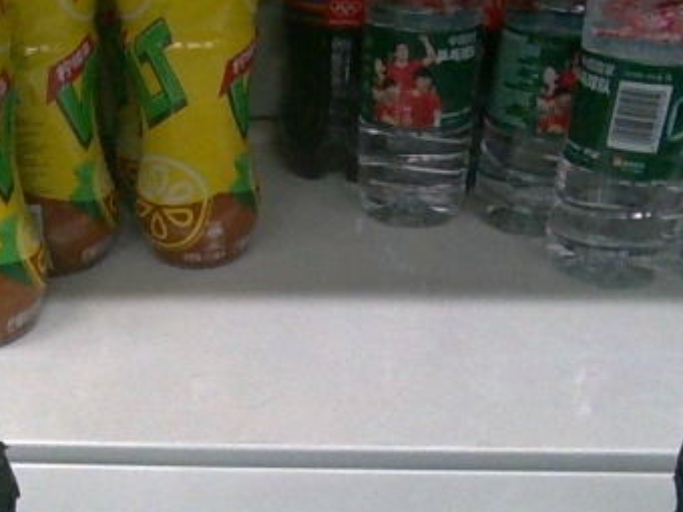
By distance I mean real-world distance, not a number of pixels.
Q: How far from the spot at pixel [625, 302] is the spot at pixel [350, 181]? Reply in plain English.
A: Taking depth into account, the spot at pixel [350, 181] and the spot at pixel [625, 302] are 20 centimeters apart.
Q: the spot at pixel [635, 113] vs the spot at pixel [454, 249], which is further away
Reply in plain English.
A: Of the spot at pixel [635, 113] and the spot at pixel [454, 249], the one sitting further away is the spot at pixel [454, 249].
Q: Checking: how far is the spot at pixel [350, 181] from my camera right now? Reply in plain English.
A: The depth at the spot at pixel [350, 181] is 54 centimeters.
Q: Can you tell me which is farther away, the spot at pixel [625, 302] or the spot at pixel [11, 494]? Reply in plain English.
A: Of the spot at pixel [625, 302] and the spot at pixel [11, 494], the camera is farther from the spot at pixel [625, 302].
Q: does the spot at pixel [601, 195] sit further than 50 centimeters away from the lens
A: No.
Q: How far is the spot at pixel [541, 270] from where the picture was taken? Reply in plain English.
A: The spot at pixel [541, 270] lies at roughly 44 centimeters from the camera.
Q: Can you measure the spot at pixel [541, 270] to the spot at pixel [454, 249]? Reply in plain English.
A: From the spot at pixel [541, 270] to the spot at pixel [454, 249] it is 5 centimeters.
